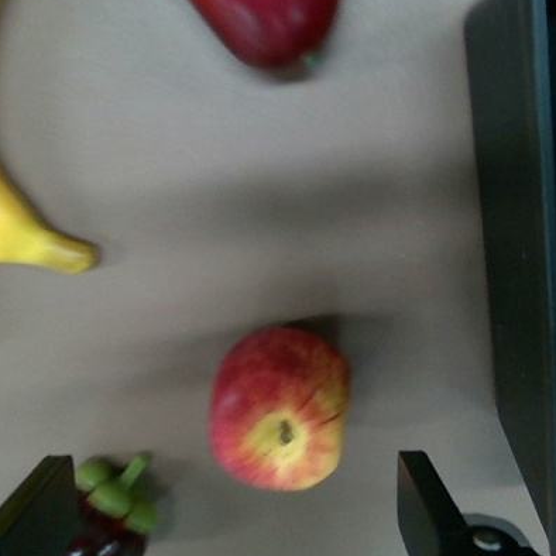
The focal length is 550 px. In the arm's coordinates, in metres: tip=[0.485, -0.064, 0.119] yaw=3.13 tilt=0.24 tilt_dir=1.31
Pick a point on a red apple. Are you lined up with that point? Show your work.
Red apple: at (284, 380)
Where the gripper would land: (268, 301)
Offset right in the picture ≈ 0.011 m
Offset up in the picture ≈ -0.014 m
Picture right, in the arm's axes = (cos(yaw), sin(yaw)) = (cos(3.13), sin(3.13)) = (-1.000, 0.012)
Picture up, in the arm's axes = (-sin(yaw), cos(yaw)) = (-0.012, -1.000)
Move = offset right × picture right + offset up × picture up = 0.011 × (-1.000, 0.012) + (-0.014) × (-0.012, -1.000) = (-0.011, 0.014) m
New position = tip + move = (0.485, -0.064) + (-0.011, 0.014) = (0.474, -0.050) m
Length of the move = √((-0.011)² + 0.014²) = 0.018 m
Lined up (within 0.02 m)? 0.018 < 0.02, so yes
